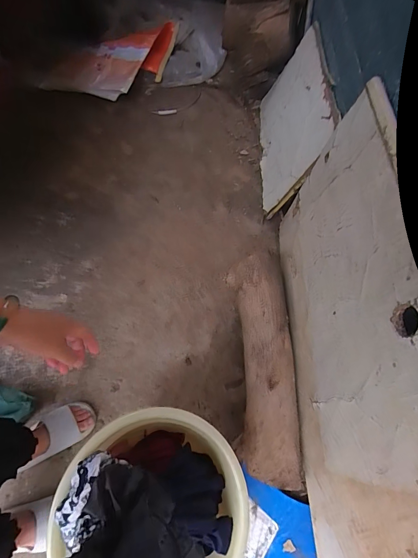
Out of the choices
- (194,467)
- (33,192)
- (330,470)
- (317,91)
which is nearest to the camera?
(194,467)

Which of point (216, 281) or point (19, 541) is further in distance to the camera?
point (216, 281)

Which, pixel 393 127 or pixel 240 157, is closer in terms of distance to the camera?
pixel 393 127

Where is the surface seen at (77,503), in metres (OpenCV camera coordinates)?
(-0.194, 0.329, 0.445)

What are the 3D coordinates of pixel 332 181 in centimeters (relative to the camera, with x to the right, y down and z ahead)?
(31.5, -24.9, 77.0)

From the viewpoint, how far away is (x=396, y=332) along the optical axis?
51.0cm

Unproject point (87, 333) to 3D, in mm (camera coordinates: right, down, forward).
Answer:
(-176, 78, 436)

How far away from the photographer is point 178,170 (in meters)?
1.298

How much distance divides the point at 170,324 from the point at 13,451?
51.2 centimetres

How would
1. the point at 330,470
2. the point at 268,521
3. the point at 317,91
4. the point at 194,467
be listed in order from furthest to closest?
the point at 317,91
the point at 268,521
the point at 330,470
the point at 194,467

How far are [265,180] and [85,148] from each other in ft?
2.910

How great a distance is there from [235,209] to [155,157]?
1.439 ft

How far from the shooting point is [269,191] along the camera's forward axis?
1.156 m

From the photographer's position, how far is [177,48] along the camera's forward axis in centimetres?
153.6

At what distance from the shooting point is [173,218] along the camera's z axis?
120.6cm

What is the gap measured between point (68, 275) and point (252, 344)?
68.7cm

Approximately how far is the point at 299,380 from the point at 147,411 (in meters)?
0.465

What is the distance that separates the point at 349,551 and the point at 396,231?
0.611m

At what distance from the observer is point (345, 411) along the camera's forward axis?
2.052 feet

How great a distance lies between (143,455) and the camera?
545 millimetres

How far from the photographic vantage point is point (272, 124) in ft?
4.167

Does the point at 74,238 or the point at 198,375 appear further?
the point at 74,238

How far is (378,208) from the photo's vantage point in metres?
0.595
